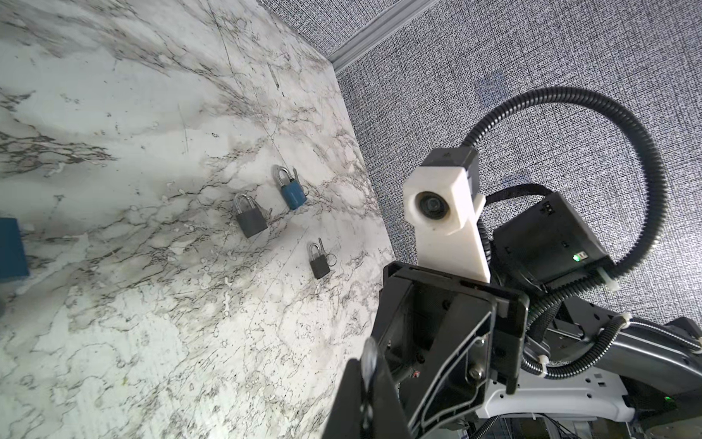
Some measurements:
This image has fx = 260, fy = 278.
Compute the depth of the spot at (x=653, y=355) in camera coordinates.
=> 24.8 cm.
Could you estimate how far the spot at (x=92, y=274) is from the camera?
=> 19.8 cm.
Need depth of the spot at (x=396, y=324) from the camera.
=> 15.6 cm.
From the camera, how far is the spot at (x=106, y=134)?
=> 23.5 cm.
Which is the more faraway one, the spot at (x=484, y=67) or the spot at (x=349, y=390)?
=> The spot at (x=484, y=67).
